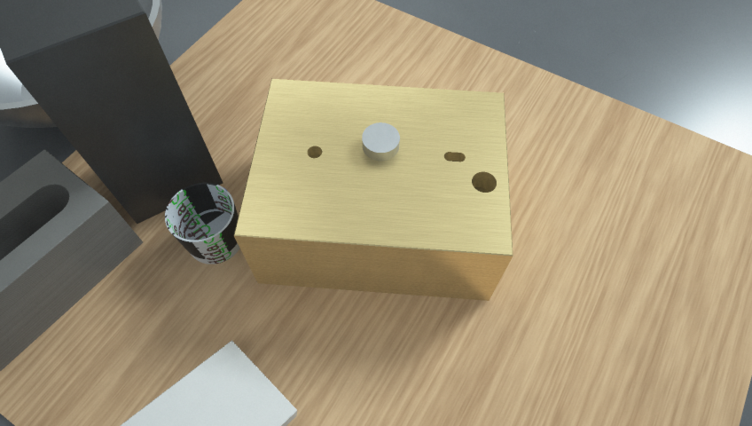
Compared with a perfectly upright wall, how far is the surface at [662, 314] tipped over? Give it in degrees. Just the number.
90

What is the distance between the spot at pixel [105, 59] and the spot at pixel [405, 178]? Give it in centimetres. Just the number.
15.8

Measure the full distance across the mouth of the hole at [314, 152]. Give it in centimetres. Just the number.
0.9

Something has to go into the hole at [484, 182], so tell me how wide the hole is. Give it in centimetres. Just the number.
1.4

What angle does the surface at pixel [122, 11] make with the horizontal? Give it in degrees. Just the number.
0

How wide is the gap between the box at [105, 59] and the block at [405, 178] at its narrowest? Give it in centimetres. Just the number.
3.8

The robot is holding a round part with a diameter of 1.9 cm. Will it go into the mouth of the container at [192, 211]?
Yes.

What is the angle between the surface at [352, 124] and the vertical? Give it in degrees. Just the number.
90

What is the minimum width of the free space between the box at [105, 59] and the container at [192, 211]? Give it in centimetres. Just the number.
1.7

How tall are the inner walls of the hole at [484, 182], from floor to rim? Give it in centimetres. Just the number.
1.6

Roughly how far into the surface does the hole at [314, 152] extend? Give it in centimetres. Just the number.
0.8

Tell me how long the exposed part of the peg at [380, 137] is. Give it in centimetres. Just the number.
0.8

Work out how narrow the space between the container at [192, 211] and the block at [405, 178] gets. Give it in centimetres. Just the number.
1.3

